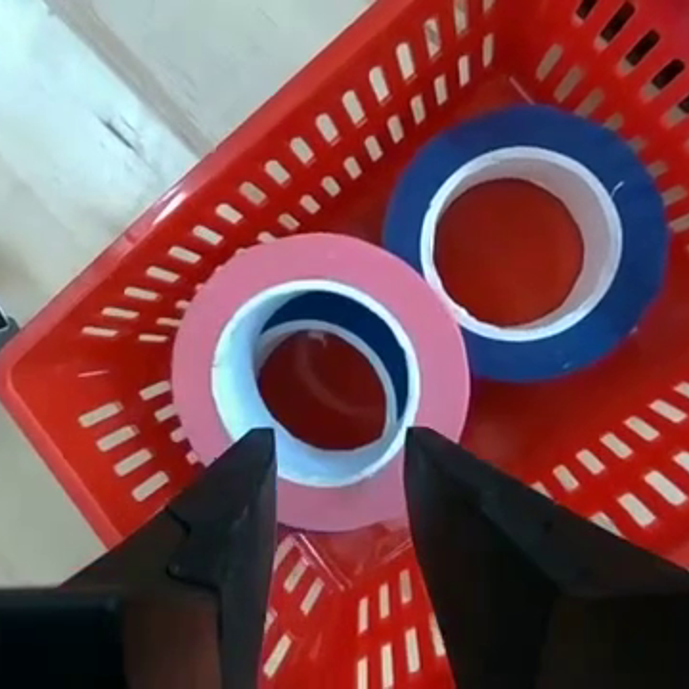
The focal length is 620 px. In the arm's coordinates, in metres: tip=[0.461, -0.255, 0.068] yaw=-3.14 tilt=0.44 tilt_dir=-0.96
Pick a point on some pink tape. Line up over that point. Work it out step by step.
Pink tape: pixel (435, 406)
Spot straight below the gripper: (362, 433)
Offset right in the picture ≈ 0.015 m
Offset up in the picture ≈ 0.007 m
Picture right, in the arm's axes = (cos(yaw), sin(yaw)) = (cos(-3.14), sin(-3.14)) = (-1.000, -0.002)
Picture up, in the arm's axes = (-sin(yaw), cos(yaw)) = (0.002, -1.000)
Move = offset right × picture right + offset up × picture up = 0.015 × (-1.000, -0.002) + 0.007 × (0.002, -1.000) = (-0.015, -0.007) m
Goal = tip + move = (0.461, -0.255) + (-0.015, -0.007) = (0.446, -0.262) m
Distance to move = √((-0.015)² + (-0.007)²) = 0.017 m
Already lined up (within 0.02 m)? 0.017 < 0.02, so yes
